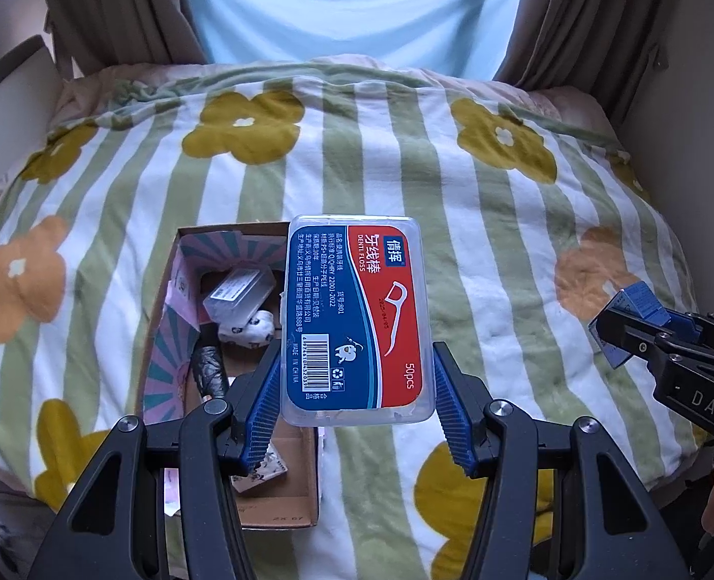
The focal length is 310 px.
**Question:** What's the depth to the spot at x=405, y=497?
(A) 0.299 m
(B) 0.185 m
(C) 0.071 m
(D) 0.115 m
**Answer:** A

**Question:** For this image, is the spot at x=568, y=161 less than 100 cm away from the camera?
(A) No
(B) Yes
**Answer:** B

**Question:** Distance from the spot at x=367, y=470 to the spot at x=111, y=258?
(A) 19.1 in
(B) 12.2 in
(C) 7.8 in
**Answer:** A

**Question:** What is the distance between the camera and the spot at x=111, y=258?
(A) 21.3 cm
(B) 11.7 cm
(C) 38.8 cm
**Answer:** C

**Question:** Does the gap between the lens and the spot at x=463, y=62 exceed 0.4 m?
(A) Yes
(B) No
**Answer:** A

